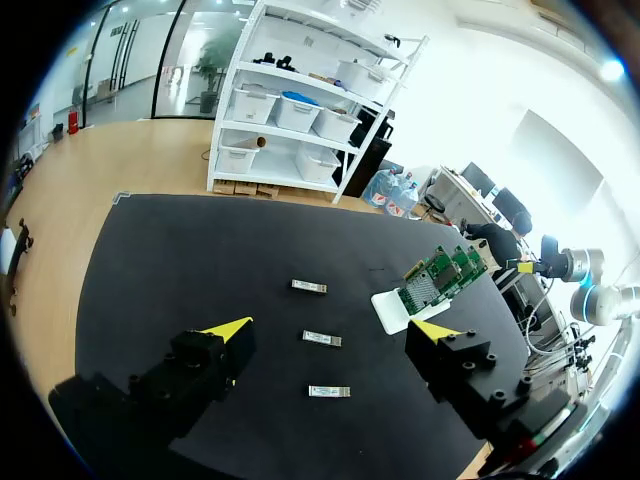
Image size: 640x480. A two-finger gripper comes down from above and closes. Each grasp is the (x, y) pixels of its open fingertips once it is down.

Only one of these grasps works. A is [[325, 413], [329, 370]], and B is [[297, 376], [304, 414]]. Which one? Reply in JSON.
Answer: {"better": "A", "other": "misses"}

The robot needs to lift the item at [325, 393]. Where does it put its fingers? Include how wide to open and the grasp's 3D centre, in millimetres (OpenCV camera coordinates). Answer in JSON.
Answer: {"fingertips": [[327, 376], [327, 408]], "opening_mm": 46, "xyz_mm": [-3, 190, 223]}

